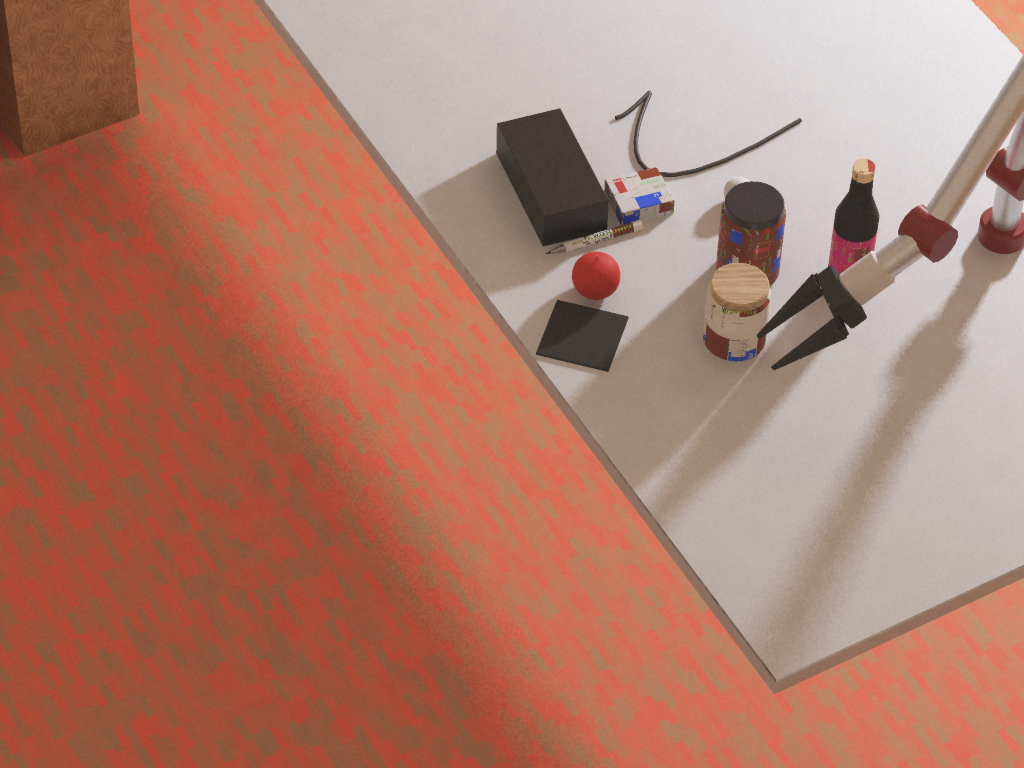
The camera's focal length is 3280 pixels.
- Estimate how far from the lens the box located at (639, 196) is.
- 4.60 metres
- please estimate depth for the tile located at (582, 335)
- 4.46 metres
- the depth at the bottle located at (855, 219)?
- 4.41 metres
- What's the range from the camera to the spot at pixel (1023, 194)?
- 4.49 metres
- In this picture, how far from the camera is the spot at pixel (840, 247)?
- 4.45 metres
